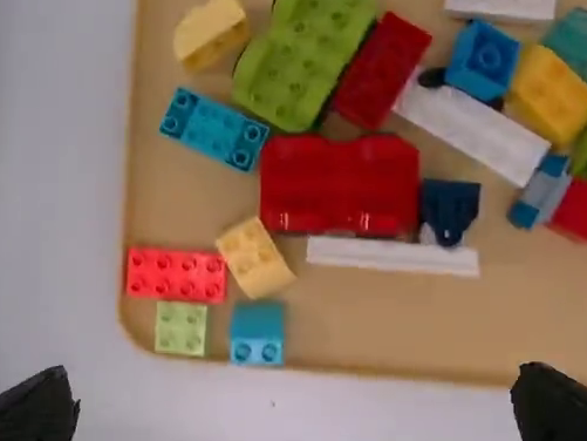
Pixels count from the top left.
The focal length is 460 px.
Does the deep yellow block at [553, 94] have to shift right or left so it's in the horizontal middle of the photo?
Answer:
left
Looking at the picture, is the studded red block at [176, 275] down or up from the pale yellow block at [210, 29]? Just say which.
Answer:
down
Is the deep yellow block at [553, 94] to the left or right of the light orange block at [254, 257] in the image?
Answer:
right
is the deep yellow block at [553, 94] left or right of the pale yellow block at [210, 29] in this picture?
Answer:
right
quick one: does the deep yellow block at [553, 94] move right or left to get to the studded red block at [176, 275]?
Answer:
left
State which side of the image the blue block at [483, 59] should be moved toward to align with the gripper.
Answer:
left
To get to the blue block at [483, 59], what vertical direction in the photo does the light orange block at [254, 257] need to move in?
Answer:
up
